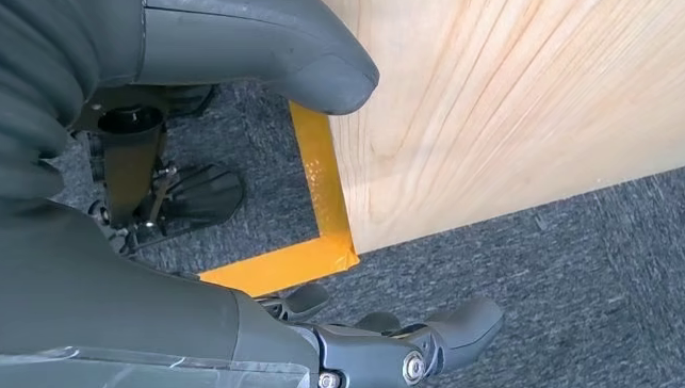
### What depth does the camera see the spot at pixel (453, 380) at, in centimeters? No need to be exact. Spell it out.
seventy-two centimetres

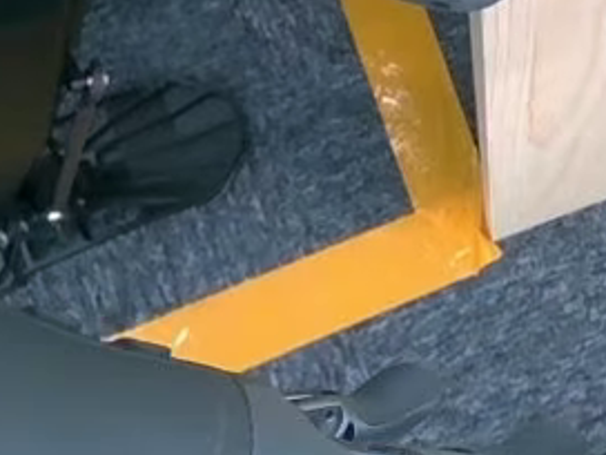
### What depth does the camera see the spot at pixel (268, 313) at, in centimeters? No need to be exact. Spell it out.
seventy-nine centimetres

